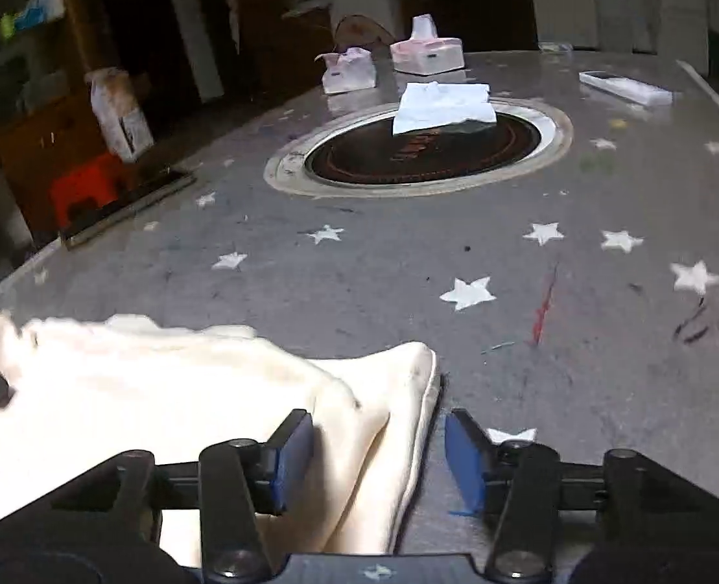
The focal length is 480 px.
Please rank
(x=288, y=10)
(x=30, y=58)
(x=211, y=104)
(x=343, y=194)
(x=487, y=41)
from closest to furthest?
1. (x=343, y=194)
2. (x=30, y=58)
3. (x=288, y=10)
4. (x=487, y=41)
5. (x=211, y=104)

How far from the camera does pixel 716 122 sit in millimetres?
400

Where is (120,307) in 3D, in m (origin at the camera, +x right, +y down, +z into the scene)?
(-0.166, 0.010, 0.306)

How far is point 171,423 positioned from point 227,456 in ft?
0.286

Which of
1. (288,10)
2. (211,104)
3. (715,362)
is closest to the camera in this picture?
(715,362)

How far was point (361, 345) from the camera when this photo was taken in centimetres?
22.5

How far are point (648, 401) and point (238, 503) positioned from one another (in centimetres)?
15.9

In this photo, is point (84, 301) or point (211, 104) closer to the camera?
point (84, 301)

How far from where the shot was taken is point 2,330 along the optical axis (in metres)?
0.248

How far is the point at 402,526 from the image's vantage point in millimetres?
133

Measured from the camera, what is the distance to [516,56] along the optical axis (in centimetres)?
82.5

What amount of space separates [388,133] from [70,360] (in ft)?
1.341

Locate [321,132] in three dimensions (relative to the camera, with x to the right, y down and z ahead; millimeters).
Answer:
(-48, -196, 568)

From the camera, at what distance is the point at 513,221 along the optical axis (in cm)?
29.2

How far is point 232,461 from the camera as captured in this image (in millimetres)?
87

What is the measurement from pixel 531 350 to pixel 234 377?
123mm

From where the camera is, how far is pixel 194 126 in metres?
4.232

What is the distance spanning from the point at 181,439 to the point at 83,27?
265.1 cm

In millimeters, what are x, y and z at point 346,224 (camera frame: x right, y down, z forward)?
(-9, -47, 334)

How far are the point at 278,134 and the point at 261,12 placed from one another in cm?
346.6

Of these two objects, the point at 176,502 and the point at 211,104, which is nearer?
the point at 176,502

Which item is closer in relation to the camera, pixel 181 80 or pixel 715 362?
pixel 715 362

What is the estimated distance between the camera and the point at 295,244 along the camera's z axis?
0.324 meters
